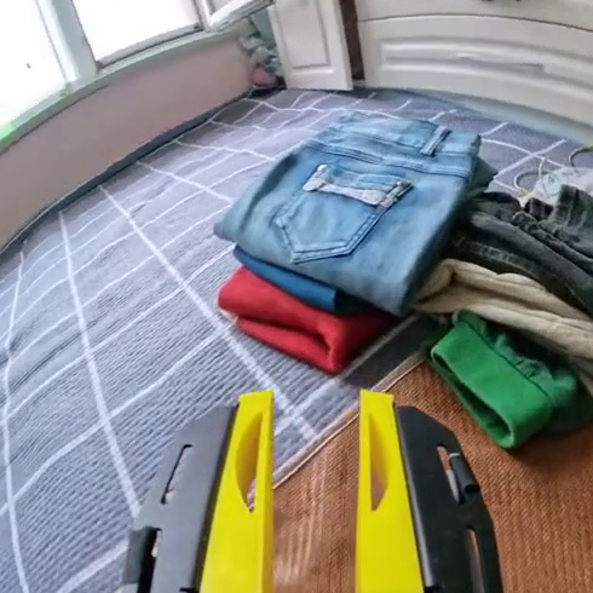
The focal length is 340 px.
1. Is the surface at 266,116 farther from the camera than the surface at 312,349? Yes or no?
yes
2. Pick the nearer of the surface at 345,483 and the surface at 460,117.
the surface at 345,483
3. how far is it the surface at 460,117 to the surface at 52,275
roughly 107.5 centimeters
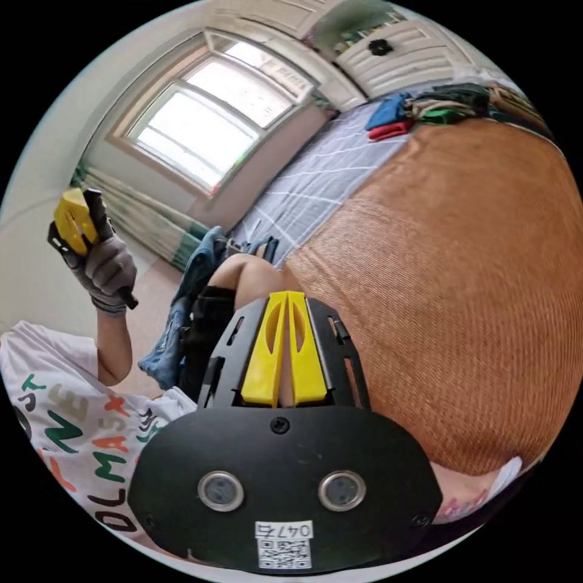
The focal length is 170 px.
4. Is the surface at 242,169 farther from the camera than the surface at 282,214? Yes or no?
yes
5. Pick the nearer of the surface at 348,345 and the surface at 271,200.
the surface at 348,345
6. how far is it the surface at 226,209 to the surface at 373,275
roughly 166.6 centimeters
